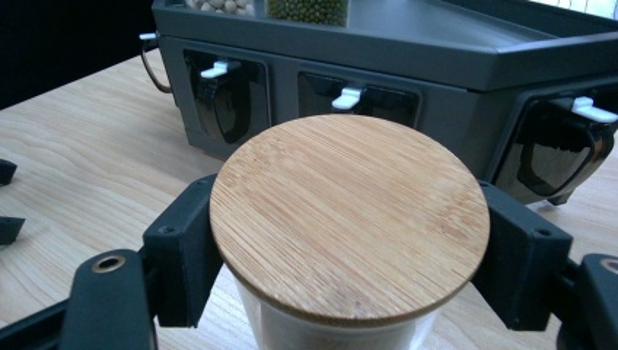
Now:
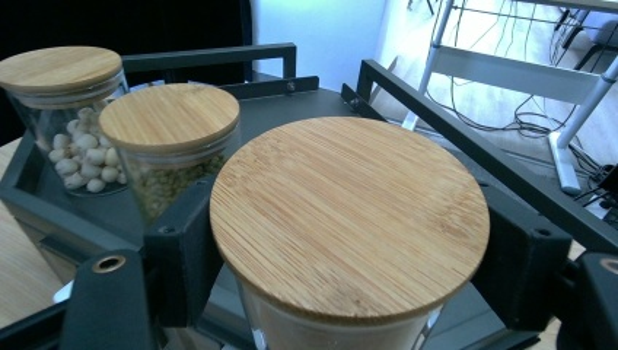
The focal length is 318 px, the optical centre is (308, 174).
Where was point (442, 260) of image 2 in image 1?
on the gripper
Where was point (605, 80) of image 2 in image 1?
out of view
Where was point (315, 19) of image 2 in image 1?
out of view
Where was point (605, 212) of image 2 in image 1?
out of view
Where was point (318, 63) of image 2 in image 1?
hidden
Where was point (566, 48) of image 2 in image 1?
out of view
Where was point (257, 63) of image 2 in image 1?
hidden
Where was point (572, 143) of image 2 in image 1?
out of view
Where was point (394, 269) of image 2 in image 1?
on the gripper
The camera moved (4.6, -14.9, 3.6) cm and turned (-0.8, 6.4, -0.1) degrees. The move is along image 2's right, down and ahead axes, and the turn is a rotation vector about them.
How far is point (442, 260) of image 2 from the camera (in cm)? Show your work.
In image 1: it moves with the camera, so can't triangulate
Depth by eye ~ 5.4 cm
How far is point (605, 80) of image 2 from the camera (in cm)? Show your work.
In image 1: out of view, so can't triangulate
Depth by eye ~ 137.1 cm
